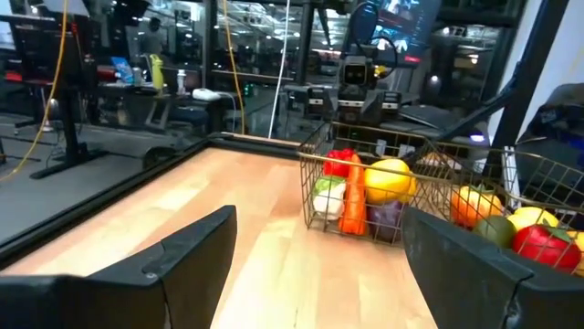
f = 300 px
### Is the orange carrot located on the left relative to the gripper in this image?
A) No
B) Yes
A

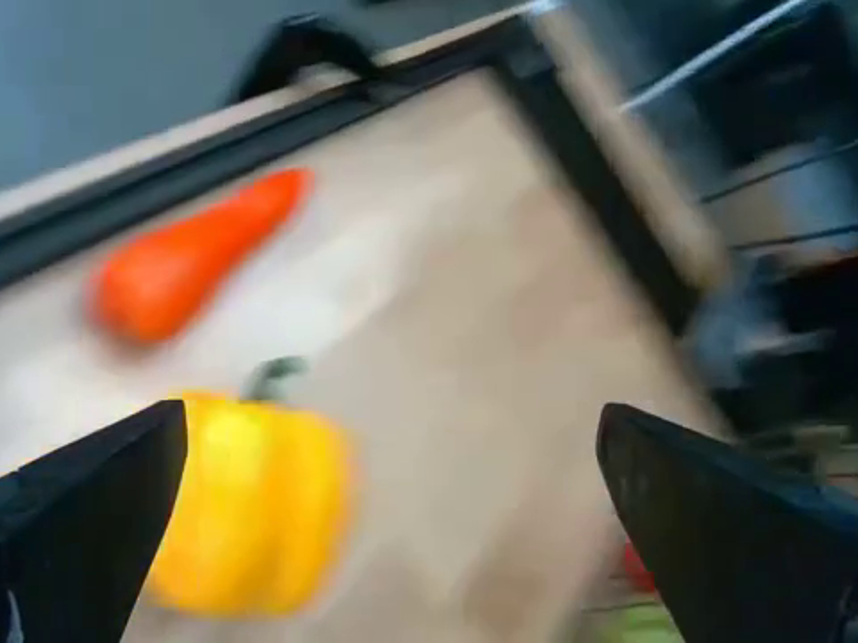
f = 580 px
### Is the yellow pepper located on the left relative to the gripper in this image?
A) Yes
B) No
A

